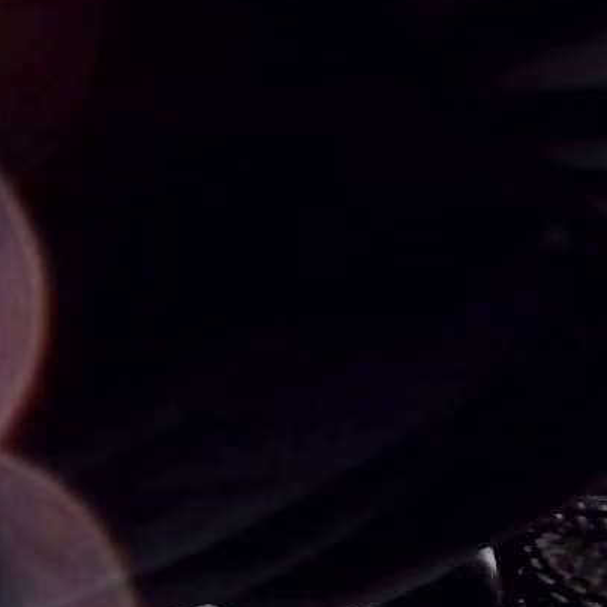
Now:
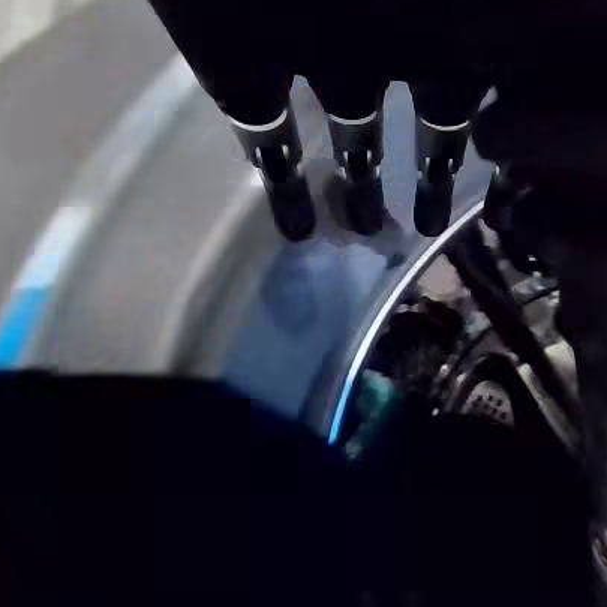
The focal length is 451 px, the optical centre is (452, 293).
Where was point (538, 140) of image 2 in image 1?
moved
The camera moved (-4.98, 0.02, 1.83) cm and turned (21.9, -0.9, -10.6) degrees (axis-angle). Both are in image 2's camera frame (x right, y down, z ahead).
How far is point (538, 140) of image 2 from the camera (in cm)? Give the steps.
In image 1: it moved, so can't triangulate
Depth: about 6.5 cm
